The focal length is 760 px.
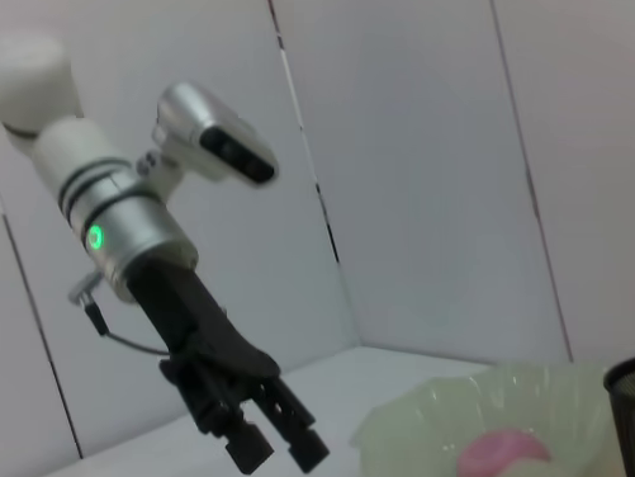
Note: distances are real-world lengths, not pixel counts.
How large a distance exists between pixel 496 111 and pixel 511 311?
0.214 meters

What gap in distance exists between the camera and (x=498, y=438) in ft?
1.765

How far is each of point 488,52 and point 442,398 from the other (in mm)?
330

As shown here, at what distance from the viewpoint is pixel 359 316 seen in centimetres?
110.0

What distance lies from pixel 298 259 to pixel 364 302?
11.2 centimetres

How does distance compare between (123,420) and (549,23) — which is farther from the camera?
(123,420)

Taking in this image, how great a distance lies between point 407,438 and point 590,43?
1.176 feet

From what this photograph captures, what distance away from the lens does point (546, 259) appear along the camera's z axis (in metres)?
0.751

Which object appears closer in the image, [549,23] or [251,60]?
[549,23]

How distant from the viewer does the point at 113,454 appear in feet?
3.076

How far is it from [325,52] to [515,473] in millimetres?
639

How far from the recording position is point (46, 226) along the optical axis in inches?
37.77

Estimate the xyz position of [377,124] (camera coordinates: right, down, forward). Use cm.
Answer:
(7.2, -13.7, 92.9)

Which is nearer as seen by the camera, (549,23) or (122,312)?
(549,23)

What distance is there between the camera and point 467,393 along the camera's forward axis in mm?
664

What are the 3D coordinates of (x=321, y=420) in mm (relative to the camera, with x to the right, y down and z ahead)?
(4, 201, 844)

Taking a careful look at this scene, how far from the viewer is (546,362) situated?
79.0 cm

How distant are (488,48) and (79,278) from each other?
57.0 centimetres

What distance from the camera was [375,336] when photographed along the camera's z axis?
1.077 meters

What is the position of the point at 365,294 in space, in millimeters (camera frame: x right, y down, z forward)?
(67, 79, 1068)

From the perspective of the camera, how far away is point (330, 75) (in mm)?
984
